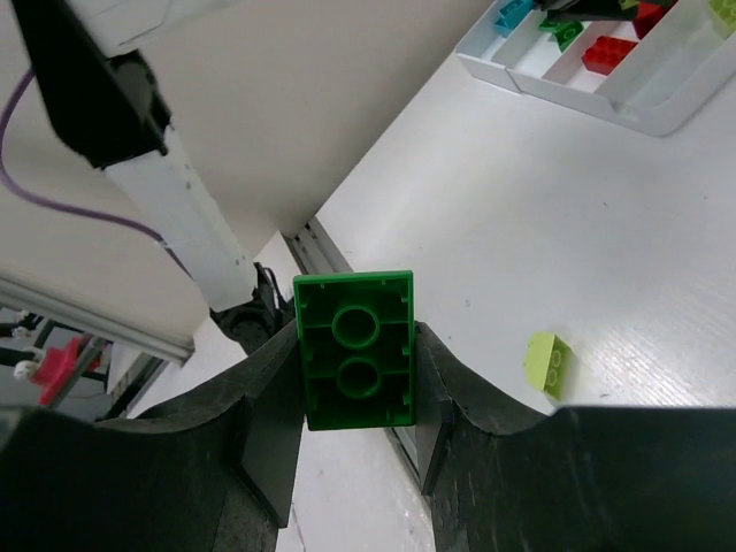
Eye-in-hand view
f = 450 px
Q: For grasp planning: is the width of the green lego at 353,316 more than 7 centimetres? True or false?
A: False.
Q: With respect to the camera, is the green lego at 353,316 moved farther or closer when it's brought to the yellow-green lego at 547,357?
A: Farther.
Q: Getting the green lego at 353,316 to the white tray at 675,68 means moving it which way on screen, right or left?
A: Right.
